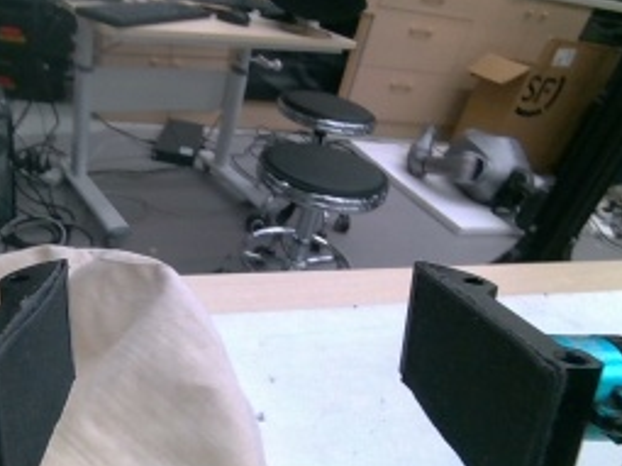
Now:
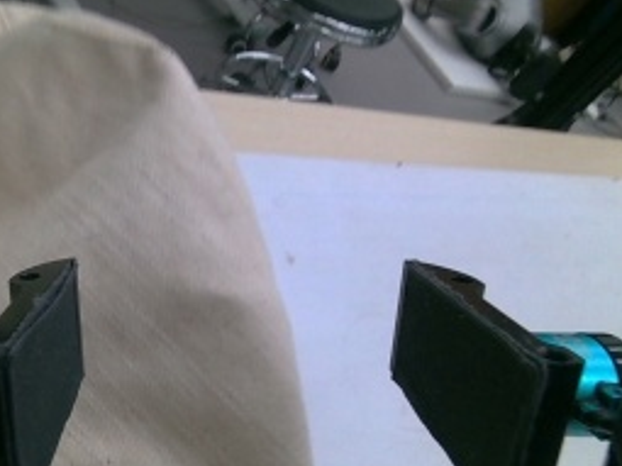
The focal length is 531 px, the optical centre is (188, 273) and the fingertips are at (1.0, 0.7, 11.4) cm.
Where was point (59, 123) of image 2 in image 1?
[113, 309]
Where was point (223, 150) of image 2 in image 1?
[200, 312]
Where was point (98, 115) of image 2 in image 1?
[133, 303]
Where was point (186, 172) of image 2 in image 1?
[180, 326]
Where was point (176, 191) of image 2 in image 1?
[175, 336]
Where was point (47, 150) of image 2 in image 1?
[107, 324]
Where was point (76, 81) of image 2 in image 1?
[121, 286]
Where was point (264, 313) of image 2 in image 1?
[226, 393]
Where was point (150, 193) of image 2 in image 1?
[162, 339]
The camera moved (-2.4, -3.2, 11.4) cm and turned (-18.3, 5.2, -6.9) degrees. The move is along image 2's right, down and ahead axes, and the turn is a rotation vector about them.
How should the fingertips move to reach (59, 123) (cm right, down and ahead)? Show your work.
Match in image 1: (113, 309)
Lens distortion: small
With the camera's turn undone = (113, 309) rotated by (18.3, -5.2, 6.9) degrees = (66, 123)
Parallax in x = 66 - 59 = 7 px, too small to triangulate
Depth ≈ 15.0 cm
Right of the camera = (x - centre x) · depth / focal length = (59 - 188) · 15.0 / 531 = -3.6 cm
Down from the camera = (y - centre y) · depth / focal length = (123 - 273) · 15.0 / 531 = -4.2 cm
Offset = (right, down, depth) - fingertips = (-3.6, -4.2, 15.0) - (1.0, 0.7, 11.4) = (-4.6, -4.9, 3.6) cm
If I closed now, would that point be between the fingertips? no
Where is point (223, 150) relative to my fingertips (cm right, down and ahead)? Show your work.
Match in image 1: (200, 312)
Lens distortion: small
With the camera's turn undone = (200, 312) rotated by (18.3, -5.2, 6.9) degrees = (157, 138)
Parallax in x = 157 - 223 = -66 px
Pixels from centre = 157 - 188 = -31 px
Depth = (focal length · move right - pixels from centre · move ahead) / parallax = (531 · (-2.4) - (-31) · 11.4) / (-66) = (-1274.4 - (-353.4)) / (-66) = -921 / (-66) = 14.0 cm
Right of the camera = (x - centre x) · depth / focal length = (223 - 188) · 14.0 / 531 = 0.9 cm
Down from the camera = (y - centre y) · depth / focal length = (150 - 273) · 14.0 / 531 = -3.2 cm
Offset = (right, down, depth) - fingertips = (0.9, -3.2, 14.0) - (1.0, 0.7, 11.4) = (-0.1, -3.9, 2.6) cm
If I closed now, would that point be between the fingertips? no
